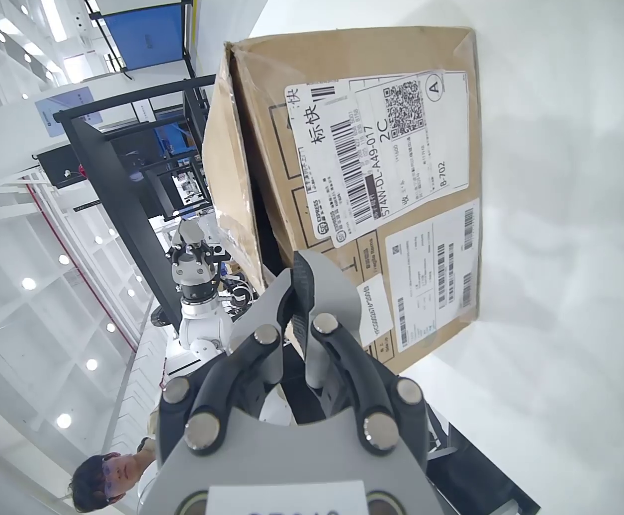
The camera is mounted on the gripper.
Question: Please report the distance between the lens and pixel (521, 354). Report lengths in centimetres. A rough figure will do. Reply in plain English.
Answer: From the lens, pixel (521, 354) is about 21 cm away.

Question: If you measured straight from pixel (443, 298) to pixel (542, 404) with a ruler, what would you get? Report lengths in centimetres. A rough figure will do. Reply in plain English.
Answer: A string stretched from pixel (443, 298) to pixel (542, 404) would measure 14 cm.

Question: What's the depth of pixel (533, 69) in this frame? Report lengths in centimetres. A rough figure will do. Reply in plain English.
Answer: Pixel (533, 69) is at a depth of 12 cm.

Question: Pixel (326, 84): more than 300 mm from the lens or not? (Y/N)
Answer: N

